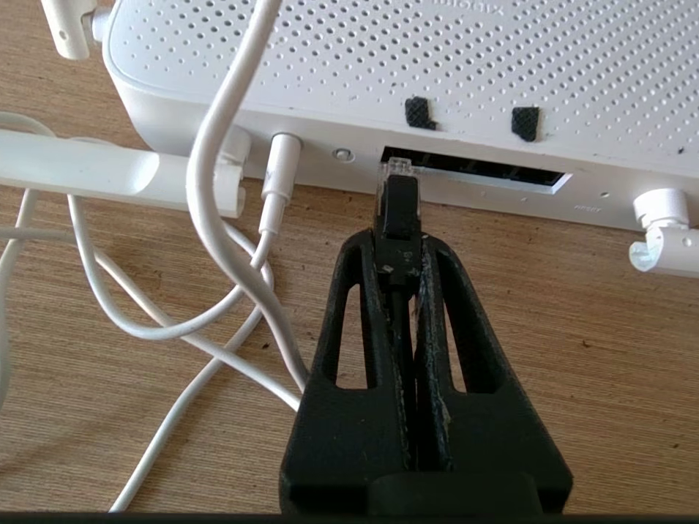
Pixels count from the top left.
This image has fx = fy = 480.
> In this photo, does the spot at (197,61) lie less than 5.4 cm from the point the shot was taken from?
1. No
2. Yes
1. No
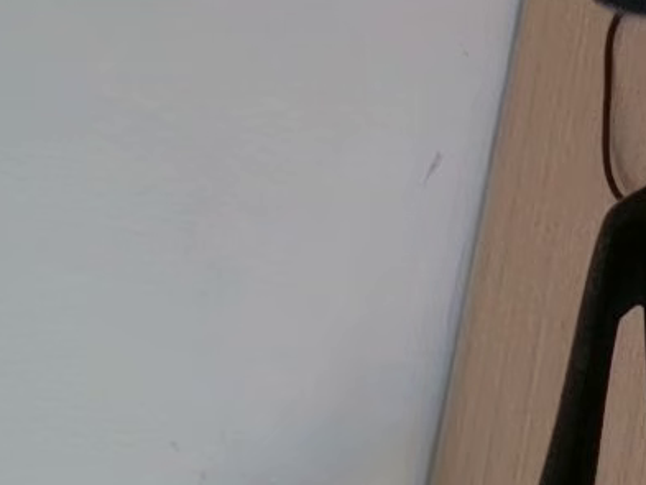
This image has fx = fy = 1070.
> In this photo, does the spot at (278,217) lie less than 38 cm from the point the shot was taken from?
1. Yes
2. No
2. No
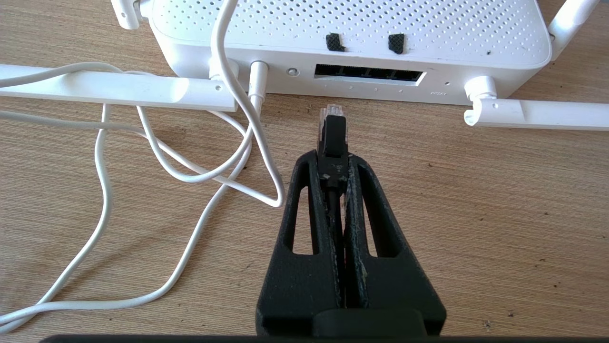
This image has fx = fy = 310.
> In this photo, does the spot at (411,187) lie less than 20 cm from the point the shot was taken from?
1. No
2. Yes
2. Yes
